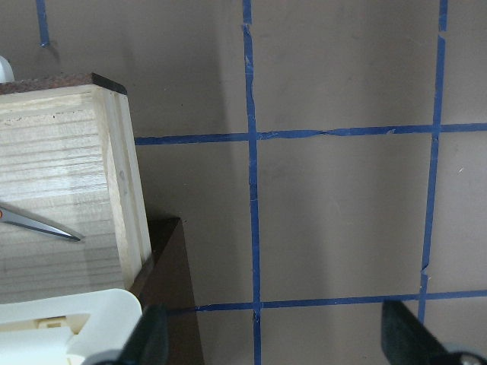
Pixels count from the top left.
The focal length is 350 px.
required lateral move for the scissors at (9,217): left
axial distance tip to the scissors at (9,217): 7.2 inches
